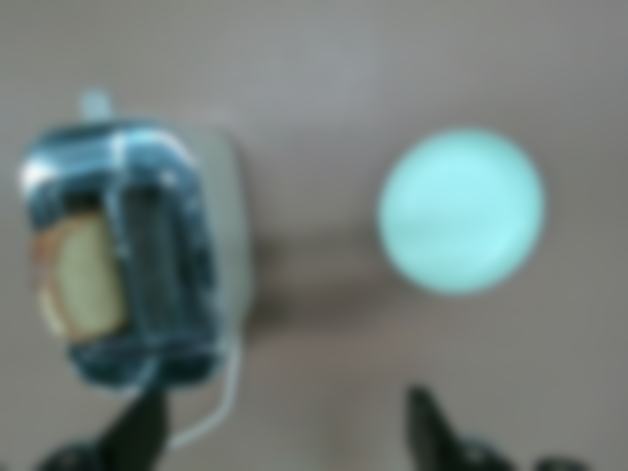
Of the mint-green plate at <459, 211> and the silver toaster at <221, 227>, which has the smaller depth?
silver toaster

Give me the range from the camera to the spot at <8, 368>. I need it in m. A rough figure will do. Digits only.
0.58

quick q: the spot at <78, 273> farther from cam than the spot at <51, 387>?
No

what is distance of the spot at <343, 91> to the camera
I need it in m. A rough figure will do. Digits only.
0.49

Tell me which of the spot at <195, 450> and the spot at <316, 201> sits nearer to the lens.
spot at <316, 201>

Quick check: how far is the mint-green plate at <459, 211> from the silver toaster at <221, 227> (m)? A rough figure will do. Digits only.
0.30

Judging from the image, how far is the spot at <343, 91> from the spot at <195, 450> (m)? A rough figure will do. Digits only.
0.55

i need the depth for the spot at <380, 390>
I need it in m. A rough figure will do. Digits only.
0.58

